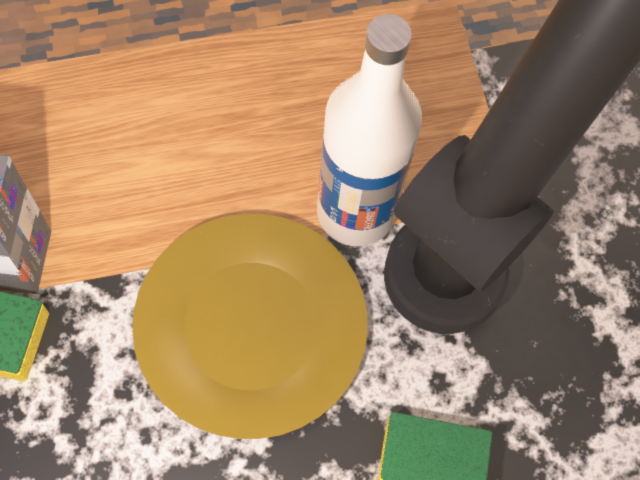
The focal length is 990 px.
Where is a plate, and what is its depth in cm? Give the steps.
Location: (250, 326)
Edges: (132, 326), (367, 326)
Size in the image = 367 - 132 = 235 px
Actual size ≈ 21.0 cm
Distance from the camera = focal length × actual size / size in the image = 990 × 21.0 / 235 = 88.5 cm
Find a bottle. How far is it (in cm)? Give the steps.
Location: (369, 139)
Edges: (324, 125), (418, 134)
Size in the image = √((418 - 324)² + (134 - 125)²) = 94 px
Actual size ≈ 7.4 cm
Distance from the camera = focal length × actual size / size in the image = 990 × 7.4 / 94 = 77.9 cm
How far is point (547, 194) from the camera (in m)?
0.965
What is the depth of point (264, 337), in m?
0.897
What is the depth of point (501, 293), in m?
0.890
